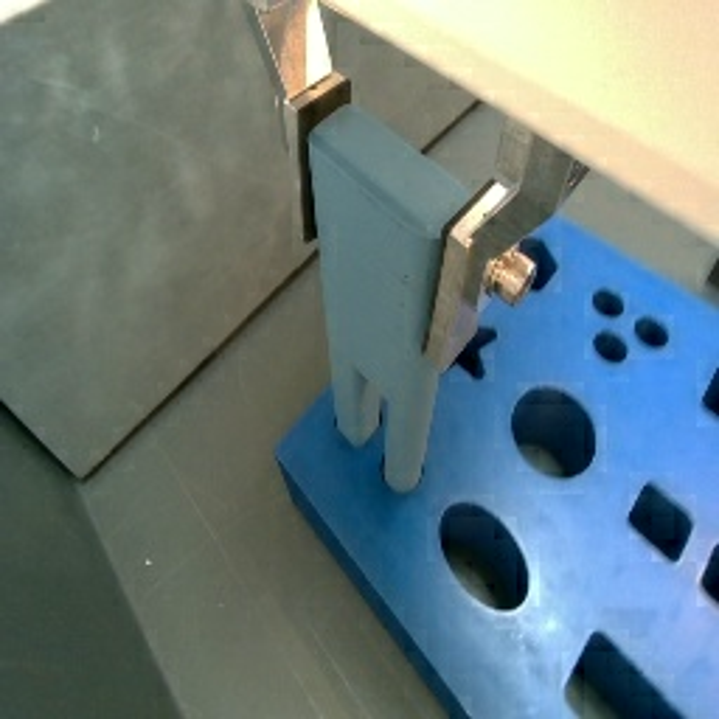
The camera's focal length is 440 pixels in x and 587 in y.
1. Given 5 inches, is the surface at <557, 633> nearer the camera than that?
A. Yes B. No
B. No
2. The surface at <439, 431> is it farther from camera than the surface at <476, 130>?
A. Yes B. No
B. No
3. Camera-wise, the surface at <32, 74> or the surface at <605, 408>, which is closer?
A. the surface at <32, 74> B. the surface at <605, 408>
B. the surface at <605, 408>
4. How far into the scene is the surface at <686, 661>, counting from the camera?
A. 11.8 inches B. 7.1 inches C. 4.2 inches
B. 7.1 inches
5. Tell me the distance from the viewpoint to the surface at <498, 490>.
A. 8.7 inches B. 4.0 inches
A. 8.7 inches
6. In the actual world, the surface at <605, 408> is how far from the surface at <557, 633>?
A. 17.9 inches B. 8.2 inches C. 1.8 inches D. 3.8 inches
D. 3.8 inches
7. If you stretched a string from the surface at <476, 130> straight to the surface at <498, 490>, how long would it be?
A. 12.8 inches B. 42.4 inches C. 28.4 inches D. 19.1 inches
A. 12.8 inches
